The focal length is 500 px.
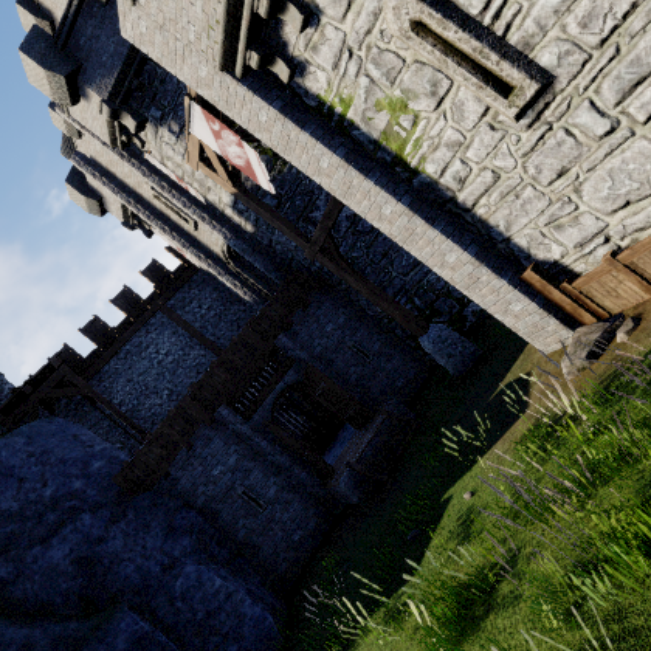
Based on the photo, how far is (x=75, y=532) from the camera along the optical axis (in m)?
12.2

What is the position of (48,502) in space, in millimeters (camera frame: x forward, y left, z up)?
(12638, 7554, -4842)

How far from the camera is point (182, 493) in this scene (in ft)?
45.0

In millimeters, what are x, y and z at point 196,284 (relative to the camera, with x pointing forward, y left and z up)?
(23697, 6380, 1965)

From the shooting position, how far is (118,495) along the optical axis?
13.2m

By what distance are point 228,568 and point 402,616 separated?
21.7 feet

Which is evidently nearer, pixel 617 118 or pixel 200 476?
pixel 617 118

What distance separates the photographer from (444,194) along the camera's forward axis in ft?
30.6

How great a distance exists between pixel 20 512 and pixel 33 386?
235 inches

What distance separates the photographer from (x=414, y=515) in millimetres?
9959

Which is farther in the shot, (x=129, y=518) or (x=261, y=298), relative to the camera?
(x=261, y=298)

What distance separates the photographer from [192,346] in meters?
22.5

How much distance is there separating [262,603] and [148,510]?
3930 mm

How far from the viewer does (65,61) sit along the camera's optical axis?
1603cm

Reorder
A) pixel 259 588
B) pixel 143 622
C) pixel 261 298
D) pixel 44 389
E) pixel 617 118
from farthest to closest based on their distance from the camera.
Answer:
pixel 261 298
pixel 44 389
pixel 259 588
pixel 143 622
pixel 617 118

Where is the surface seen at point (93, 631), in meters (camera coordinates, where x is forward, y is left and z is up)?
(10.39, 5.21, -6.87)

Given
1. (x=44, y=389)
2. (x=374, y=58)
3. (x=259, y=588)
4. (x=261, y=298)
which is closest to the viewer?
(x=374, y=58)

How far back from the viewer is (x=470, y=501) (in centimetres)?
846

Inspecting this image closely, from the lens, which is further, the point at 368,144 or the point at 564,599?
the point at 368,144

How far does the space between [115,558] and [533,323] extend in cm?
1111

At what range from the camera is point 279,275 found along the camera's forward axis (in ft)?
59.6

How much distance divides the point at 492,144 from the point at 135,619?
1207cm

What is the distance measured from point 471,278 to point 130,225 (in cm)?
1794
